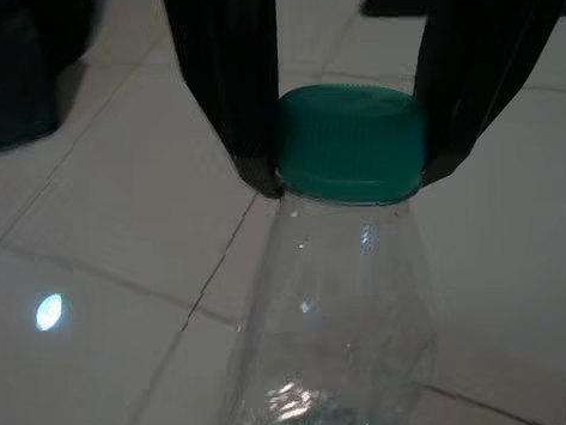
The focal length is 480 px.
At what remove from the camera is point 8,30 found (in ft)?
3.40

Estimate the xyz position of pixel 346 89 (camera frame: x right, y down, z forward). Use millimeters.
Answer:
(12, -23, 89)

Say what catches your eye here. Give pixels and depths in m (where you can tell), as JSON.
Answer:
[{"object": "green cap", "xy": [348, 140], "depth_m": 0.079}, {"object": "tiled floor", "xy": [99, 307]}, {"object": "clear water bottle", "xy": [334, 354]}]

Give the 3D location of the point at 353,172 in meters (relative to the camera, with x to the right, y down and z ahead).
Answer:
(0.012, -0.007, 0.082)

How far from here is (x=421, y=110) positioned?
0.08 meters

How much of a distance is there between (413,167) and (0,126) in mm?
1117

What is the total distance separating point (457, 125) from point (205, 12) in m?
0.04

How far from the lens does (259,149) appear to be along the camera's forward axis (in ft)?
0.28

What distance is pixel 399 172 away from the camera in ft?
0.27

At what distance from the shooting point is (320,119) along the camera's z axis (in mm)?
80

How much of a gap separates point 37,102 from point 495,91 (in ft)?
3.56

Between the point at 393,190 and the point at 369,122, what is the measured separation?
1.4 centimetres

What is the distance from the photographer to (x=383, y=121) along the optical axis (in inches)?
3.12

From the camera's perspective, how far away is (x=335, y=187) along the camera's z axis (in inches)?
3.33

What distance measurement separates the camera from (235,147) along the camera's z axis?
88 mm
